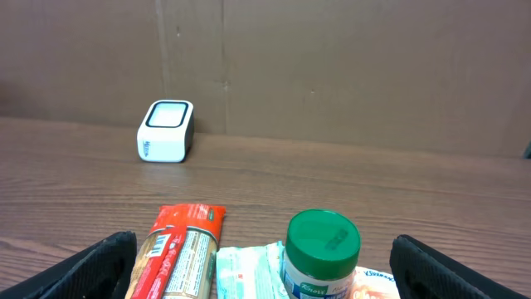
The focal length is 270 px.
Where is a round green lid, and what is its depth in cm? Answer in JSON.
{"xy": [323, 240], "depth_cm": 23.2}
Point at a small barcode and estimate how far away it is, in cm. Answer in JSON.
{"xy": [155, 252], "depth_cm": 26.8}
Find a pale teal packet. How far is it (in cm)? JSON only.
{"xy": [247, 266], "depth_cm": 27.7}
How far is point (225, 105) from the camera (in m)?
0.621
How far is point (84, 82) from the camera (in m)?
0.656
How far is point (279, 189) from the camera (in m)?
0.444
